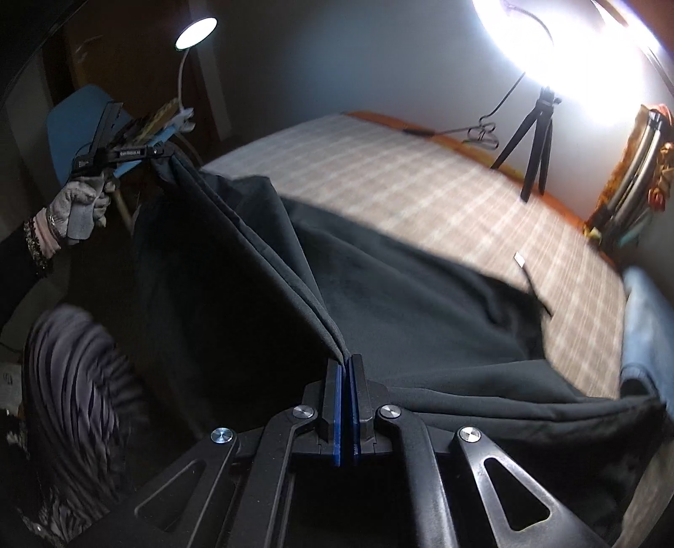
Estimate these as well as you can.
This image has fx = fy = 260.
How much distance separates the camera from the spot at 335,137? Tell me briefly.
About 20 in from the camera.
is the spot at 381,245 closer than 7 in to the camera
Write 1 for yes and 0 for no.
0
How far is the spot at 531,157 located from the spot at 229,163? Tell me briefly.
Around 23 in, point to point.
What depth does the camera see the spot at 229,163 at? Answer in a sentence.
It's roughly 19 in from the lens.
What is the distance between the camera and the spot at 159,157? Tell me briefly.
Somewhere near 9 in.
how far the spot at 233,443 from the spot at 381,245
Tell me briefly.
~9 in
